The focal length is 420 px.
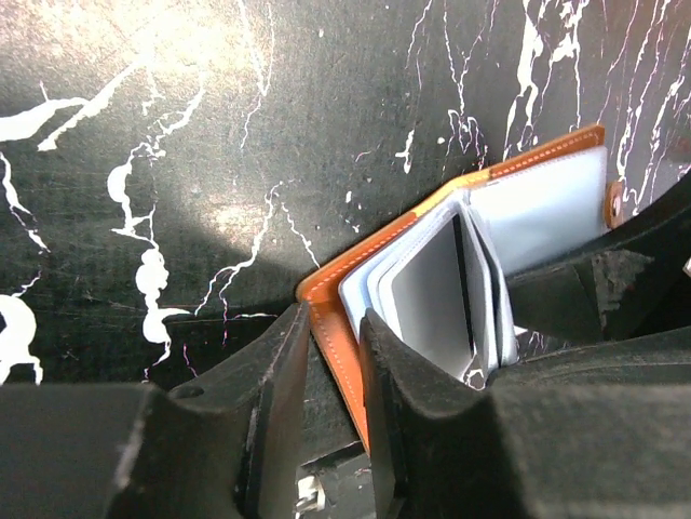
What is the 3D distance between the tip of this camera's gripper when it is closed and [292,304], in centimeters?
1.5

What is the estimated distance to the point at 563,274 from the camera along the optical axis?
0.635ft

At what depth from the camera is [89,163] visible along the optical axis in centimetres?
10.1

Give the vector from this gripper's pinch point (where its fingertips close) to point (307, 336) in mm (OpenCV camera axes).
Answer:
(-9, 7, 2)

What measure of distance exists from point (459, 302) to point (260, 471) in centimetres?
14.0

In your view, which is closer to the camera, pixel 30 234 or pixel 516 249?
pixel 30 234

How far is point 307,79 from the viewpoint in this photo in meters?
0.129

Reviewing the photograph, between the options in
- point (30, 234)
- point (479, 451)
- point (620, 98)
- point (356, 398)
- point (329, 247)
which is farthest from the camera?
point (620, 98)

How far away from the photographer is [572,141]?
0.624 ft

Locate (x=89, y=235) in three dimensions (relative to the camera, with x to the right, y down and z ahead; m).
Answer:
(-0.063, -0.007, 0.106)

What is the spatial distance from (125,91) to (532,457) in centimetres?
11.1

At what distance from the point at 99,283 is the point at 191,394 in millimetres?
55

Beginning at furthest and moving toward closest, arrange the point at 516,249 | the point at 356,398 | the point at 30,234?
the point at 516,249 > the point at 356,398 > the point at 30,234

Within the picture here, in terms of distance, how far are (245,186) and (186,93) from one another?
0.030 m

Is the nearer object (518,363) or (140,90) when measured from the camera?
(140,90)

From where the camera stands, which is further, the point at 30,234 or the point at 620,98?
the point at 620,98

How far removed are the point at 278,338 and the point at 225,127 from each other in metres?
0.060

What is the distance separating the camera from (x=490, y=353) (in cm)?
15.5

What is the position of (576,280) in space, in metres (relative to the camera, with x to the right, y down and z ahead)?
(0.110, 0.008, 0.194)

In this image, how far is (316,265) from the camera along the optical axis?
0.152 metres

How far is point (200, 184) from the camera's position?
11.9 centimetres

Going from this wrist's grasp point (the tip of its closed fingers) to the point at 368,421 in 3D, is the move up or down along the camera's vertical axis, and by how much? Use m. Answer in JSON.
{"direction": "down", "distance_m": 0.026}

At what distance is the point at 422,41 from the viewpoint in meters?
0.152

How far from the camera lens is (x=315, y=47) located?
12.8 cm

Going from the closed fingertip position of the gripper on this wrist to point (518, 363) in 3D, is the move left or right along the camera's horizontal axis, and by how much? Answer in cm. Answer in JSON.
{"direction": "right", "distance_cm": 6.8}

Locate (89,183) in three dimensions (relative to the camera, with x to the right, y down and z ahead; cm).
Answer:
(-6.1, -1.9, 10.2)

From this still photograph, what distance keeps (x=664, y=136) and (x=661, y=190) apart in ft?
0.164
